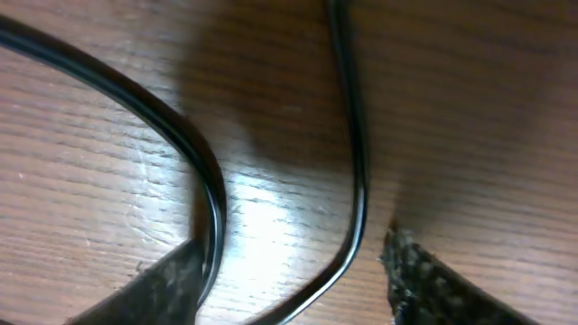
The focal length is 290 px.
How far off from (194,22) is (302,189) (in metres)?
0.051

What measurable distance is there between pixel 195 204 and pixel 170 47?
0.146 ft

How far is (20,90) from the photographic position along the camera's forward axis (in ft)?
0.238

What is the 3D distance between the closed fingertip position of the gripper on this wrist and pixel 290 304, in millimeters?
24

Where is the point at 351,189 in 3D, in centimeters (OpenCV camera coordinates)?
(1.9, 0.8, 8.5)

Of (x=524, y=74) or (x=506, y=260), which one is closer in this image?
(x=524, y=74)

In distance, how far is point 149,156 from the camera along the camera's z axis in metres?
0.081

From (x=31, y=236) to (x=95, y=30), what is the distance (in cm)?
7.3

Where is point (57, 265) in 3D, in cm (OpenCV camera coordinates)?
(-7.9, 3.6, 10.1)

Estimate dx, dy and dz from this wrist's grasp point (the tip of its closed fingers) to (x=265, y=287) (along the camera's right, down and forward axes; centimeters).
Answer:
(-0.7, 1.0, 1.0)

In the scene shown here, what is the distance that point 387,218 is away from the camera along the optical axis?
0.090 metres

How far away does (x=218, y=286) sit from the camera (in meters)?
0.105

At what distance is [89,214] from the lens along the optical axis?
9.0 centimetres

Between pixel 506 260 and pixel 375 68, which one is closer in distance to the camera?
pixel 375 68

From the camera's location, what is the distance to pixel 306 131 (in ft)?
0.253

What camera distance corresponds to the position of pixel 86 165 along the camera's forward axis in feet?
0.270

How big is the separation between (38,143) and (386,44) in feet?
0.310

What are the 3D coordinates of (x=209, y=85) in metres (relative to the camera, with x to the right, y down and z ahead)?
(-0.019, -0.019, 0.072)

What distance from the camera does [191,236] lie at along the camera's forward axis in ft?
0.309

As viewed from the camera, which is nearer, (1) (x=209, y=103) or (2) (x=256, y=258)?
(1) (x=209, y=103)

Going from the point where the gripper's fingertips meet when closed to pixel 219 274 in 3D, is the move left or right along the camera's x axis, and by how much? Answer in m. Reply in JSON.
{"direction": "left", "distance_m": 0.023}

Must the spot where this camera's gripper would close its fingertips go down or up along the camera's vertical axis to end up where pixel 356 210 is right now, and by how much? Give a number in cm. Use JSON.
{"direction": "up", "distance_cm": 2.0}

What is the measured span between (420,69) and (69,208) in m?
0.107

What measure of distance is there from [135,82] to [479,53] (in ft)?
0.270

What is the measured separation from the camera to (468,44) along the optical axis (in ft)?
0.220
